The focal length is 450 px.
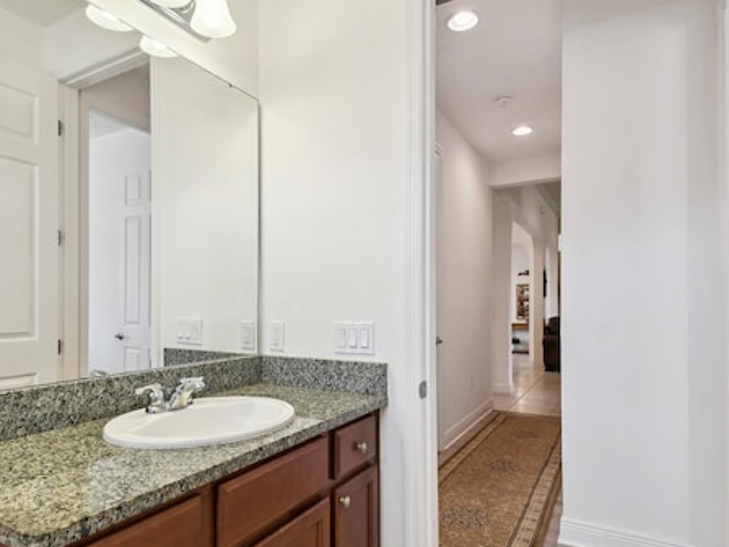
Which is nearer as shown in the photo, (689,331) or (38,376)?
(38,376)

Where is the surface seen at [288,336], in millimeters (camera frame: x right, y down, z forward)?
(-305, 251, 1766)

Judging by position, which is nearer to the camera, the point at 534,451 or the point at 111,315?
the point at 111,315

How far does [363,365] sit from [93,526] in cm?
100

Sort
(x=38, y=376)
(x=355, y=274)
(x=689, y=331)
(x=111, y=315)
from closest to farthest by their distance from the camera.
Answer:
(x=38, y=376)
(x=111, y=315)
(x=355, y=274)
(x=689, y=331)

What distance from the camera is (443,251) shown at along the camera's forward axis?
3.65 m

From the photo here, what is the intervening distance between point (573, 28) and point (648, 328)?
155 centimetres

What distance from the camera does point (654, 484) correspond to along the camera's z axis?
84.5 inches

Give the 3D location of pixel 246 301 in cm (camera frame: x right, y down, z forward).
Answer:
(-48, 12, 179)

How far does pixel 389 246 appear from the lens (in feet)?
5.17

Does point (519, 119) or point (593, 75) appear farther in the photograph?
point (519, 119)

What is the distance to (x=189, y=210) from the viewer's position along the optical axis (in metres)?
1.68

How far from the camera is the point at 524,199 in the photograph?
22.3 feet

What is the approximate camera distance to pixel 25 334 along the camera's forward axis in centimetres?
114

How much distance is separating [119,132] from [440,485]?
8.72ft

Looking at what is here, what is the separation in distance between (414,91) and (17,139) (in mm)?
1177

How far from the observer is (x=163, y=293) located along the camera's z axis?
157 cm

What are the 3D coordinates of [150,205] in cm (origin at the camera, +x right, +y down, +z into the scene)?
(-74, -23, 153)

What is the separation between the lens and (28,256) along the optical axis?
1157 millimetres

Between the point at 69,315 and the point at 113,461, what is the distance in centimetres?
54

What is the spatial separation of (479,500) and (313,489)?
1847 mm

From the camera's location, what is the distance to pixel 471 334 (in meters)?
4.34

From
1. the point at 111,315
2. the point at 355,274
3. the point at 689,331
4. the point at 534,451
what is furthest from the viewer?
the point at 534,451
